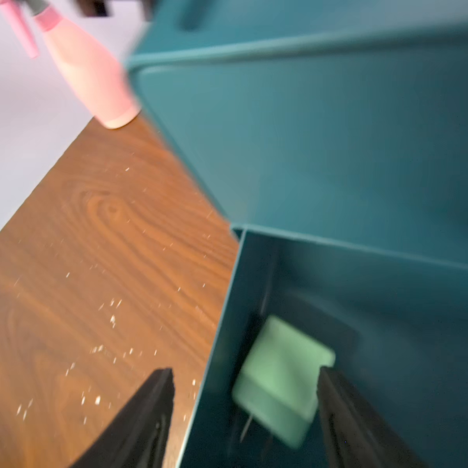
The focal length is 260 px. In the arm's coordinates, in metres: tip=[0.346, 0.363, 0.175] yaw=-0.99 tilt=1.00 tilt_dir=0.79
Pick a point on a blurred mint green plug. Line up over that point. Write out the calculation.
Blurred mint green plug: pixel (284, 385)
Going straight down, the gripper lands at: (267, 388)
Error right in the picture ~ 0.008 m
Error up in the picture ~ 0.002 m
Picture right, in the arm's axes = (cos(yaw), sin(yaw)) = (cos(-0.99), sin(-0.99)) = (0.549, -0.836)
Picture up, in the arm's axes = (-sin(yaw), cos(yaw)) = (0.836, 0.549)
Move = error right * picture right + error up * picture up = 0.008 * (0.549, -0.836) + 0.002 * (0.836, 0.549) = (0.006, -0.006) m
New position = tip + move = (0.346, 0.363) + (0.006, -0.006) = (0.352, 0.357) m
Distance to move = sqrt(0.006**2 + (-0.006)**2) = 0.008 m
Lined up before the move (within 0.02 m)? 0.008 < 0.02, so yes
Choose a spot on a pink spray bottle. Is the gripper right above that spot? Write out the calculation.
Pink spray bottle: pixel (87, 69)
Going straight down, the gripper lands at: (267, 388)
Error right in the picture ~ -0.241 m
Error up in the picture ~ 0.373 m
Picture right, in the arm's axes = (cos(yaw), sin(yaw)) = (cos(-0.99), sin(-0.99)) = (0.549, -0.836)
Picture up, in the arm's axes = (-sin(yaw), cos(yaw)) = (0.836, 0.549)
Move = error right * picture right + error up * picture up = -0.241 * (0.549, -0.836) + 0.373 * (0.836, 0.549) = (0.180, 0.406) m
New position = tip + move = (0.346, 0.363) + (0.180, 0.406) = (0.526, 0.769) m
Distance to move = sqrt(0.180**2 + 0.406**2) = 0.444 m
Lined up (within 0.02 m)? 0.444 >= 0.02, so no
